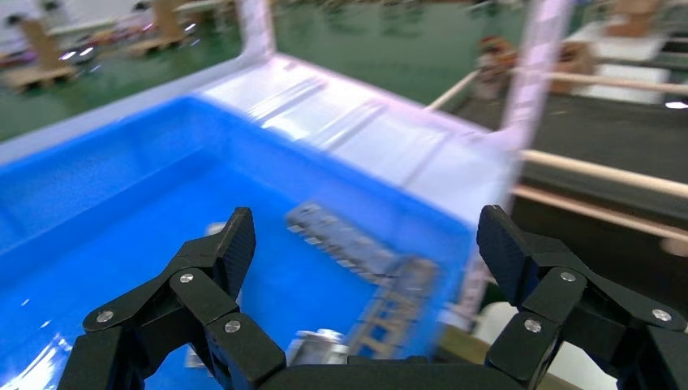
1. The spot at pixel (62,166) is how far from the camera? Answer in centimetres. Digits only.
32.9
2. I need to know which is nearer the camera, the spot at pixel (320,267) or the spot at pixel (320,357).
spot at pixel (320,357)
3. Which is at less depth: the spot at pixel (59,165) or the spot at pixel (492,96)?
spot at pixel (59,165)
